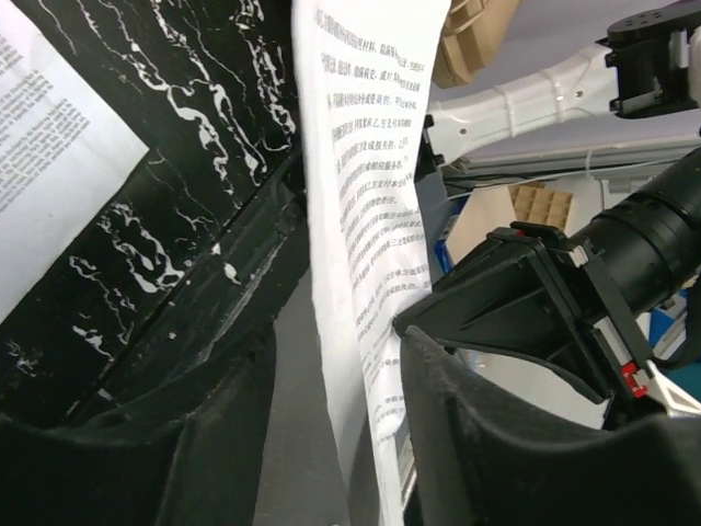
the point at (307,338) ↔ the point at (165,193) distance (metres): 0.254
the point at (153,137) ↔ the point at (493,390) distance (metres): 0.418
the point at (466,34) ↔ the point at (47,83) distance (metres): 0.384
